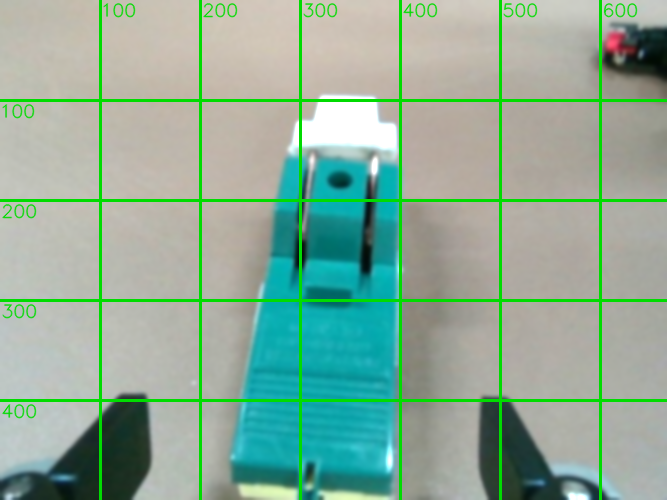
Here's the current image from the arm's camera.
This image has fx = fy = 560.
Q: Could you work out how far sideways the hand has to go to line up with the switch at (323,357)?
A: 3 mm to the right
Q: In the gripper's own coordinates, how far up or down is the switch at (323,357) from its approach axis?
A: 21 mm up
